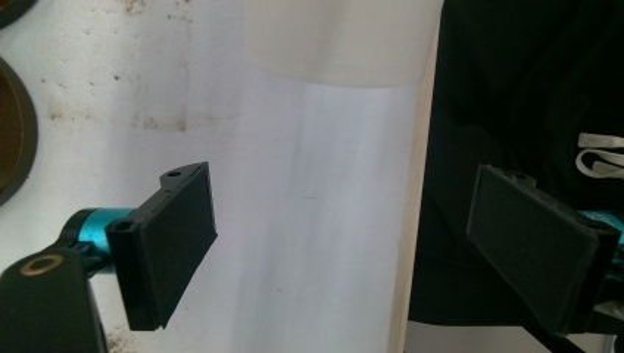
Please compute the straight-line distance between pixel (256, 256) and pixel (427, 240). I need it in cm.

22.4 cm.

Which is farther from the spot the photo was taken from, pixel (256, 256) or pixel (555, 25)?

Pixel (555, 25).

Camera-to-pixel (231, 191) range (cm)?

19.2 cm.

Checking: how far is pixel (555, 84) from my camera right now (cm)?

33.1 cm.

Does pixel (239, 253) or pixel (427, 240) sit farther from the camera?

Pixel (427, 240).

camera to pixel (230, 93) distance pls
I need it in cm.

18.9 cm.

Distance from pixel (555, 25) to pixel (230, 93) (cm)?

34.2 cm.

